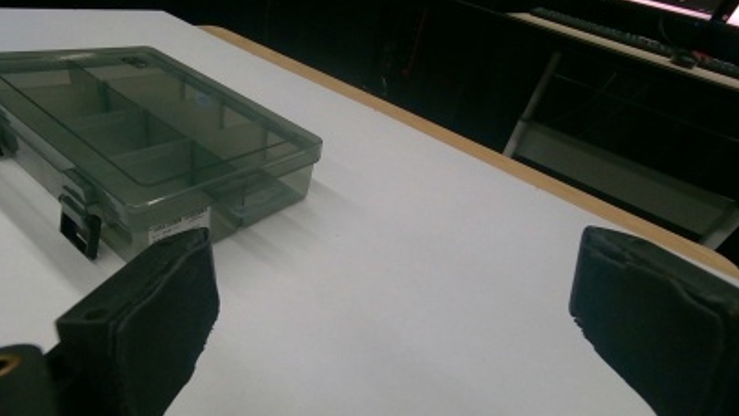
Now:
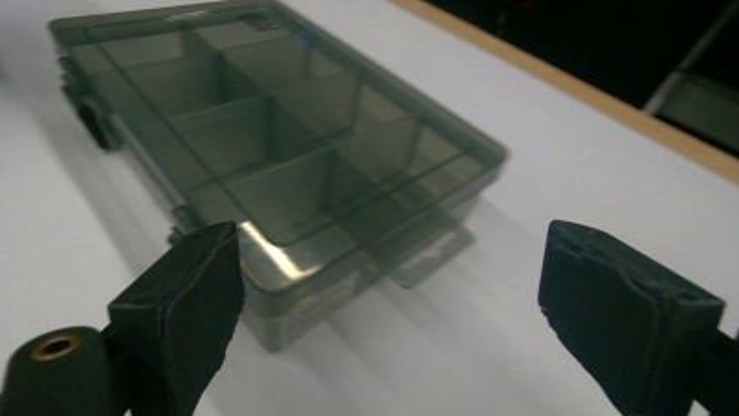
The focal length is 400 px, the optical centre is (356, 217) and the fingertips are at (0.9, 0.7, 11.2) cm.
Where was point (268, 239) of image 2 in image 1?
[137, 183]
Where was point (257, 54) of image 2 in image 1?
[136, 83]
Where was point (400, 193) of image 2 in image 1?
[236, 161]
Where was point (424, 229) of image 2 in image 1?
[256, 186]
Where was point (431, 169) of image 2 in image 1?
[261, 149]
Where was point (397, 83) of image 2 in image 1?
[246, 102]
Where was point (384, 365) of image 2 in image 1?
[233, 282]
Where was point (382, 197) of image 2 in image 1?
[223, 163]
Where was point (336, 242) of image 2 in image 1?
[184, 184]
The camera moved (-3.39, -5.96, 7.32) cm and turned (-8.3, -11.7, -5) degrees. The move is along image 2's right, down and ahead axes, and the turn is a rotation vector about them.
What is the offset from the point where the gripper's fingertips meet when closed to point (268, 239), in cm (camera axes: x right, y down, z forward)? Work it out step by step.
Match in image 1: (137, 183)
Lens distortion: small
Corrected for the turn = (137, 183) rotated by (8.3, 11.7, 5) degrees = (236, 114)
Parallax in y = 114 - 239 = -125 px
Pixels from centre = 114 - 217 = -103 px
Depth = (focal length · move down - pixels from centre · move ahead) / parallax = (400 · (-5.96) - (-103) · 7.32) / (-125) = (-2384 - (-753.96)) / (-125) = -1630.04 / (-125) = 13.0 cm
Right of the camera = (x - centre x) · depth / focal length = (268 - 356) · 13.0 / 400 = -2.9 cm
Down from the camera = (y - centre y) · depth / focal length = (239 - 217) · 13.0 / 400 = 0.7 cm
Offset = (right, down, depth) - fingertips = (-2.9, 0.7, 13.0) - (0.9, 0.7, 11.2) = (-3.8, 0.0, 1.8) cm
Between the fingers? no
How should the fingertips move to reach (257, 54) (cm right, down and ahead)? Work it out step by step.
Match in image 1: (136, 83)
Lens distortion: small
Corrected for the turn = (136, 83) rotated by (8.3, 11.7, 5) degrees = (237, 14)
Parallax in y = 14 - 54 = -40 px
Pixels from centre = 14 - 217 = -203 px
Depth = (focal length · move down - pixels from centre · move ahead) / parallax = (400 · (-5.96) - (-203) · 7.32) / (-40) = (-2384 - (-1485.96)) / (-40) = -898.04 / (-40) = 22.5 cm
Right of the camera ≈ -5.6 cm
Down from the camera ≈ -9.3 cm
Offset = (right, down, depth) - fingertips = (-5.6, -9.3, 22.5) - (0.9, 0.7, 11.2) = (-6.5, -10.0, 11.3) cm
Between the fingers? no
